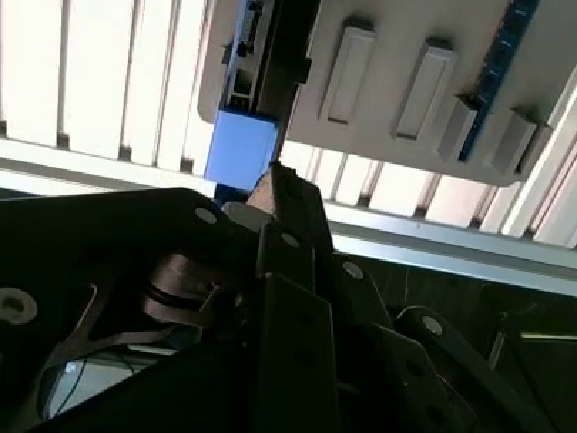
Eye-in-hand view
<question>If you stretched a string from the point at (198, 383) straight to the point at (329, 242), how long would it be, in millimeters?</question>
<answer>61</answer>
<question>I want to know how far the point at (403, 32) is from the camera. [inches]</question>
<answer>12.6</answer>
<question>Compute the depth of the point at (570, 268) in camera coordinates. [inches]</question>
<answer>16.3</answer>
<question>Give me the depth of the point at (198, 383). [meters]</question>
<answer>0.079</answer>
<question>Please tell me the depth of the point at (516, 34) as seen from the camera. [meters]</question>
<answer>0.305</answer>
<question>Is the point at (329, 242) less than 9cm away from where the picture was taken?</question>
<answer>Nope</answer>
